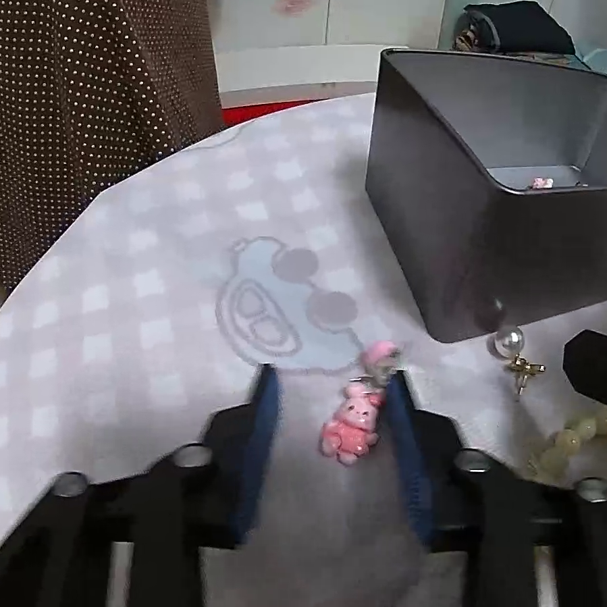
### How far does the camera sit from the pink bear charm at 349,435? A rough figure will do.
12 cm

